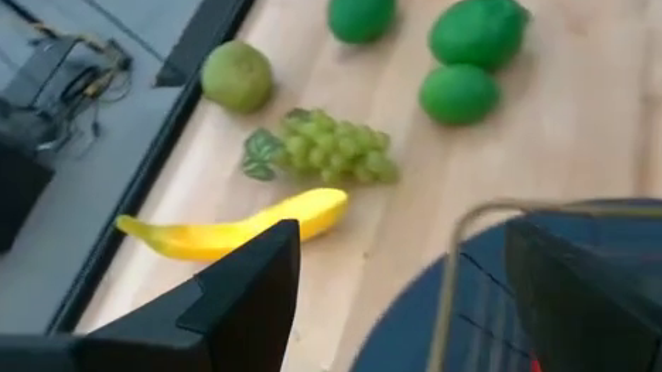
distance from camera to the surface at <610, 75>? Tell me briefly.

Looks like 35.8cm.

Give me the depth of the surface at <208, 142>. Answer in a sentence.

Its depth is about 55.9cm.

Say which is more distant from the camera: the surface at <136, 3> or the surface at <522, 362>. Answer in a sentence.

That's the surface at <136, 3>.

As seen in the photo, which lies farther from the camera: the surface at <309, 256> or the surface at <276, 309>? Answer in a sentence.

My answer is the surface at <309, 256>.

